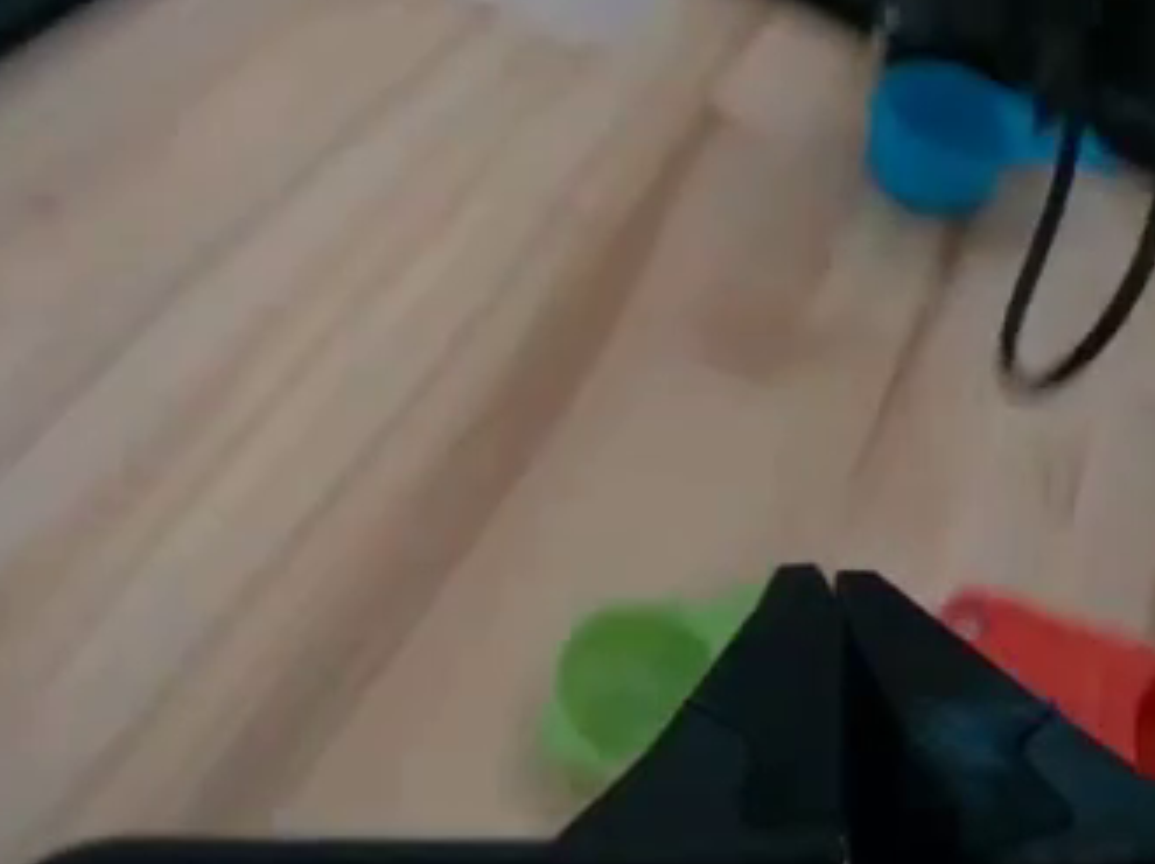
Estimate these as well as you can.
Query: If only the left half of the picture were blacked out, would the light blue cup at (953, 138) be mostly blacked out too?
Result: No
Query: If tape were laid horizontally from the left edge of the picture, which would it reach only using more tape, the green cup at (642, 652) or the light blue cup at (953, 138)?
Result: The light blue cup
